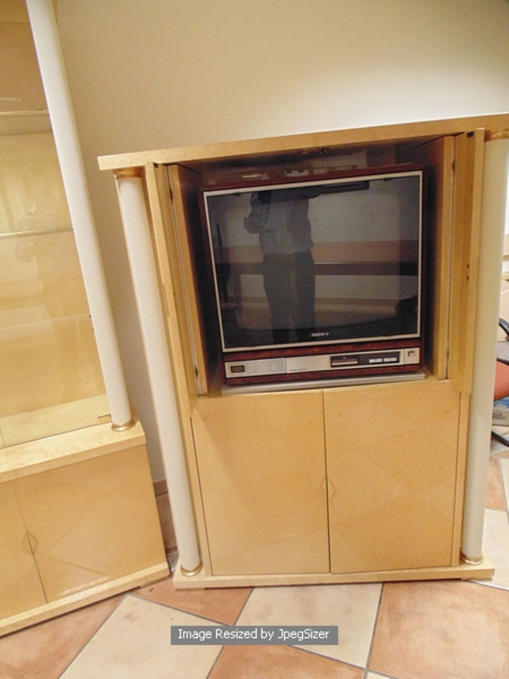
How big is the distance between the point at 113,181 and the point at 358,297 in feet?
3.46

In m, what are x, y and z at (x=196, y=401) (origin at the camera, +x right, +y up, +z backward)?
(-0.17, -0.18, -1.26)

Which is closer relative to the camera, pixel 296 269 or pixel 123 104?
pixel 296 269

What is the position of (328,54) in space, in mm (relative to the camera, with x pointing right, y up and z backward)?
(298, 1140, -1723)

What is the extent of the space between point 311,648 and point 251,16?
2147mm

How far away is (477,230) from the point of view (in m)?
1.06

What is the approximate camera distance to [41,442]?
4.66 ft

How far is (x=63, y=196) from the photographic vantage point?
1.43 meters

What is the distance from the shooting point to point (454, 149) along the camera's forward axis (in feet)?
3.52

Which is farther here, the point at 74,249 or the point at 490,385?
the point at 74,249

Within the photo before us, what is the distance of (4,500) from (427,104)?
7.29ft

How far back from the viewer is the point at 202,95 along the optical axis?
164cm

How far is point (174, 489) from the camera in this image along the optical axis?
1361 millimetres

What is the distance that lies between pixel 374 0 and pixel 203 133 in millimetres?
877

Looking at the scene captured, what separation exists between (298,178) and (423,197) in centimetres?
34

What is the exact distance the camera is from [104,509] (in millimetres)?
1410

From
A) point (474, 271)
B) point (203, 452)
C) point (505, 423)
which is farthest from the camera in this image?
point (505, 423)

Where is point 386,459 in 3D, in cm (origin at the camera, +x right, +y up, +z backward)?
(40, -36, -129)

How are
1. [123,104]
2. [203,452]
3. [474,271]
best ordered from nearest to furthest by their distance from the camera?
[474,271] < [203,452] < [123,104]

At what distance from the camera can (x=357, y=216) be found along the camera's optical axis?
3.74 feet

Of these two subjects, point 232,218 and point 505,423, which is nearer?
point 232,218

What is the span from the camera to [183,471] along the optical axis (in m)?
1.35

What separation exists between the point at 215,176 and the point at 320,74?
70 cm
